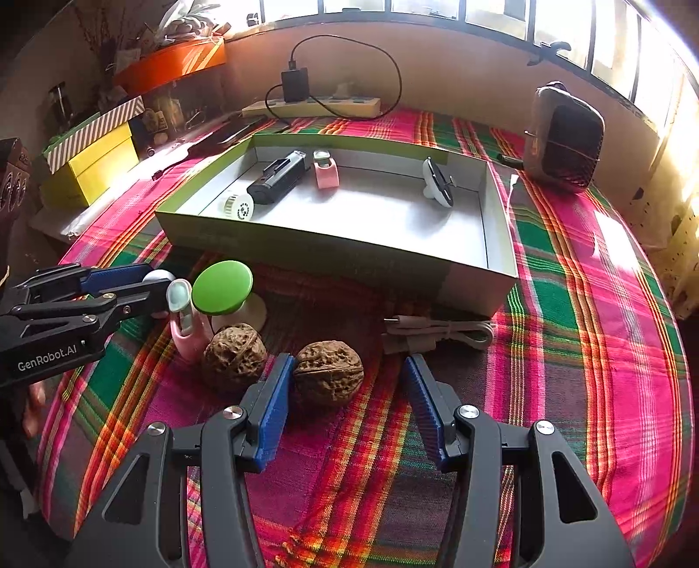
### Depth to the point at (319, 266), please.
15.3 centimeters.

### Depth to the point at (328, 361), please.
10.7 centimeters.

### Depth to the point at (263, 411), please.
7.7 centimeters.

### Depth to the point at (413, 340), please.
12.7 centimeters.

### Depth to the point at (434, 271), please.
13.0 centimeters.

